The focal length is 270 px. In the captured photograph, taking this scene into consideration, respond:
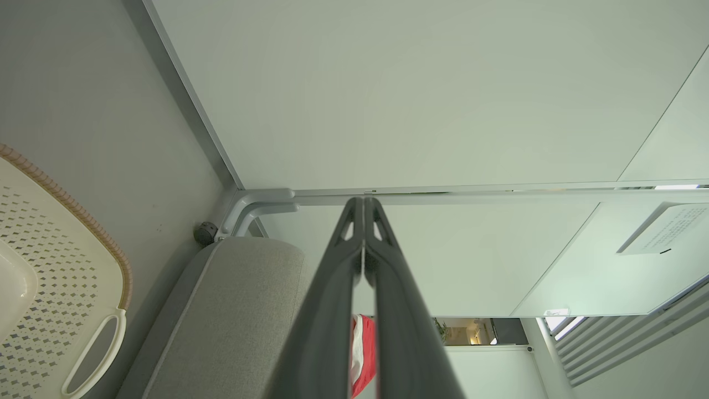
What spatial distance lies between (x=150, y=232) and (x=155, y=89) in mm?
326

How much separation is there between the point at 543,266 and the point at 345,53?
3.670 feet

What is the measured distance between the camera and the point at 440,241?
1.012 metres

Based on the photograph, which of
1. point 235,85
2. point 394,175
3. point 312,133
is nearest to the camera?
point 235,85

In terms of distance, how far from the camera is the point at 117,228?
50.9 cm

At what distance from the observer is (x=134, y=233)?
54.8 cm

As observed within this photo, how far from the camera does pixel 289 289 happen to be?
586mm

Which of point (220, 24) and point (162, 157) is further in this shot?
point (162, 157)

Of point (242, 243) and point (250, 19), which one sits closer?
point (250, 19)

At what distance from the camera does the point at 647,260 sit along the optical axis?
1029mm

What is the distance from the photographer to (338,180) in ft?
2.680

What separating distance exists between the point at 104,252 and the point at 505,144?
834 millimetres

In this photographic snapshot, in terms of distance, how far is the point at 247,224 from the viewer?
2.924 ft

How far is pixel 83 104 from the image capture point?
446 millimetres

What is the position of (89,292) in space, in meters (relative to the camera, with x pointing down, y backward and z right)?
(0.142, -0.364, -0.377)

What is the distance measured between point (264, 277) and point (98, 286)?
0.281 meters

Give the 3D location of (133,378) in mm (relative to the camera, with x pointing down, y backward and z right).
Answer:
(335, -460, -398)

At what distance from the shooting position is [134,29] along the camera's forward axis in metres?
0.548

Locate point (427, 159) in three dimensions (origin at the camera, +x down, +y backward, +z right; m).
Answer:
(-0.089, -0.749, 0.199)

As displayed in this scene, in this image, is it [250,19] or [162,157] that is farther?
[162,157]

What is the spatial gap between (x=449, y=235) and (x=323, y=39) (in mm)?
756

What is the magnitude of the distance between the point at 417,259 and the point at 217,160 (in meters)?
0.815

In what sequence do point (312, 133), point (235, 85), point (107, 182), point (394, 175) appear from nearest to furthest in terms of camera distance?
point (107, 182)
point (235, 85)
point (312, 133)
point (394, 175)
